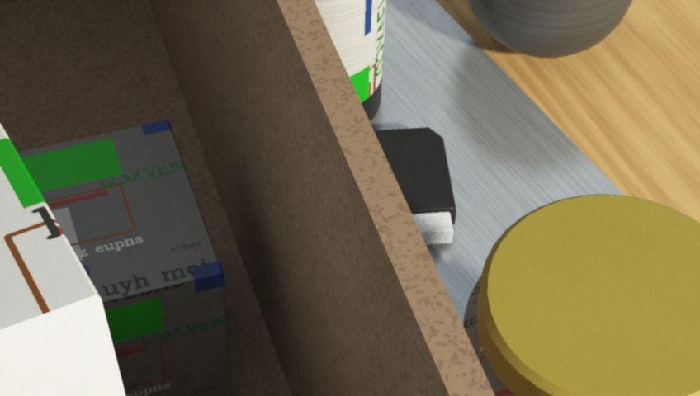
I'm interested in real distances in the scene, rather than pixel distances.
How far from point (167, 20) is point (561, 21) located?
0.146m

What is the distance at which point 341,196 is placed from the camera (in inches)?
16.14

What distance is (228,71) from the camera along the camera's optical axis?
527 millimetres

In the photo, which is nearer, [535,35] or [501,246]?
[501,246]

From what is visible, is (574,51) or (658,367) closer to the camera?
(658,367)

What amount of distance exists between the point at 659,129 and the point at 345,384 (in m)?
0.229

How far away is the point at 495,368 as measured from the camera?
0.458 meters

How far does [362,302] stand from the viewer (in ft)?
1.358

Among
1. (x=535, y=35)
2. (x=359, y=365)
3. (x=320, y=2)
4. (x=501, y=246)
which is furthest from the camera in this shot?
(x=535, y=35)

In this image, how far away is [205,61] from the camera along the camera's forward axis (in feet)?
1.854

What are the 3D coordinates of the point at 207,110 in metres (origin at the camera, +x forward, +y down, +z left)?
(0.587, -0.030, 0.049)

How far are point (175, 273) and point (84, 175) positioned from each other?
0.162ft

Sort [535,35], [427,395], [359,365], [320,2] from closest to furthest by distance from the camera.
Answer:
[427,395], [359,365], [320,2], [535,35]

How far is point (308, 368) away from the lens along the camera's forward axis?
51.0 cm

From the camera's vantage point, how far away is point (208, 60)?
56.0cm

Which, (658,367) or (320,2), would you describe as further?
(320,2)

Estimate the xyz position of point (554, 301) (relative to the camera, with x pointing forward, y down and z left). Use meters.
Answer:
(0.459, 0.028, -0.056)

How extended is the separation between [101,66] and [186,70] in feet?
0.169

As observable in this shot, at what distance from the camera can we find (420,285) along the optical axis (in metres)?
0.371

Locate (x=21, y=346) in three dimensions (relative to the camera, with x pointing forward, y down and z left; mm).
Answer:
(358, 32, 70)

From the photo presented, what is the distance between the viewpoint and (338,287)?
43.8 cm

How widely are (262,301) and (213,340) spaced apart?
0.053 metres
